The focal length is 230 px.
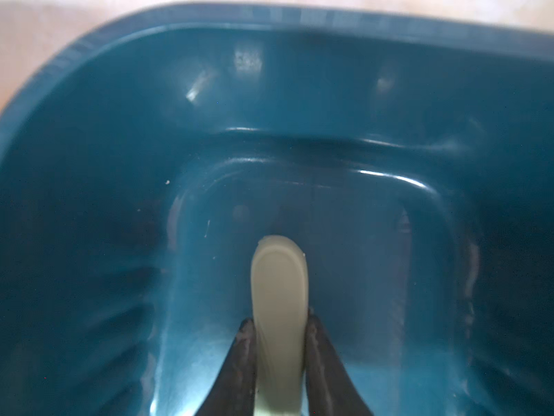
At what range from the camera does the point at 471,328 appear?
99mm

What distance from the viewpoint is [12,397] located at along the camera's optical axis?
61mm

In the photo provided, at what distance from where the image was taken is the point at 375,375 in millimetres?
105

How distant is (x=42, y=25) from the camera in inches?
4.91

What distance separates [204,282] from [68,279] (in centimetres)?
5.1

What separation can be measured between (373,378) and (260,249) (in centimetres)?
7.5

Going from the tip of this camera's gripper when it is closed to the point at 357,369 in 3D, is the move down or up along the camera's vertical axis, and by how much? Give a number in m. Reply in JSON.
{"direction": "down", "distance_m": 0.018}

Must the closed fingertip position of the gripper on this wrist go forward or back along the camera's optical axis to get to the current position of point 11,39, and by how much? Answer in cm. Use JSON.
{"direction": "forward", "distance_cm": 2.9}

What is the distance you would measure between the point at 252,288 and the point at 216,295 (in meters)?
0.03

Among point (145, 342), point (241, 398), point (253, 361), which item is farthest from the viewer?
point (145, 342)

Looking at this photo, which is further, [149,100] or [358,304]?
[358,304]

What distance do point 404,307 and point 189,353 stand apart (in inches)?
3.98

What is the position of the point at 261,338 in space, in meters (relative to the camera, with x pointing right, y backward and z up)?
(-0.006, -0.092, -0.048)

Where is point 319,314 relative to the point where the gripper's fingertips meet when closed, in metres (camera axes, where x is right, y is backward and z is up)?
(0.019, -0.012, 0.004)

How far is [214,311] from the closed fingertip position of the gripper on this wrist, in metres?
0.03

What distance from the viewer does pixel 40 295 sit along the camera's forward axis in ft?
0.21

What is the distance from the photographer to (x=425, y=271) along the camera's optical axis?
0.11 meters

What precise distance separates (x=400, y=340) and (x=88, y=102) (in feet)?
0.46

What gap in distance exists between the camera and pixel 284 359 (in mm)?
91

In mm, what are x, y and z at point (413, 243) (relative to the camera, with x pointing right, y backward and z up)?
(62, -107, -15)

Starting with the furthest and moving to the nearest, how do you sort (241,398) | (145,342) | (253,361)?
(145,342)
(253,361)
(241,398)

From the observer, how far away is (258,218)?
111 mm

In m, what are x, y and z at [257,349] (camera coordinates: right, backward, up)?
(-0.008, -0.092, -0.052)

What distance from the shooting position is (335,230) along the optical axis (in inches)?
4.30

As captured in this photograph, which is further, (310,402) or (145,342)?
(145,342)

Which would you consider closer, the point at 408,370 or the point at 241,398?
the point at 241,398

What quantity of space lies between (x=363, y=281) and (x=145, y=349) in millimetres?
104
